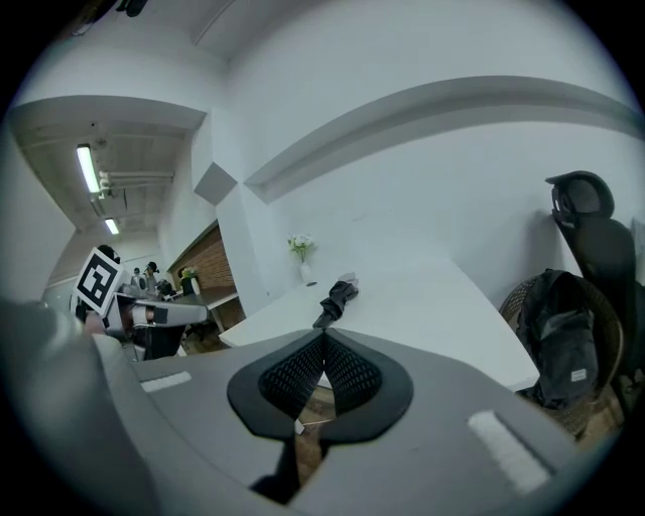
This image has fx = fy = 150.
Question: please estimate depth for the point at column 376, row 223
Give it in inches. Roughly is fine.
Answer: 27 inches

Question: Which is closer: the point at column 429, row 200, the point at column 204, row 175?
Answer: the point at column 429, row 200

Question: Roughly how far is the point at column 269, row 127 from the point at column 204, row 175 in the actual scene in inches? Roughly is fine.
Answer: 21 inches

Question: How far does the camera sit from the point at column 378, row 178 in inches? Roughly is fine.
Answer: 25 inches

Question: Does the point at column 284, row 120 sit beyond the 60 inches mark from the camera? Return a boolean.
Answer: false

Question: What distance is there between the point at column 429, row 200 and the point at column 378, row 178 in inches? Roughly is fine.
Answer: 10 inches

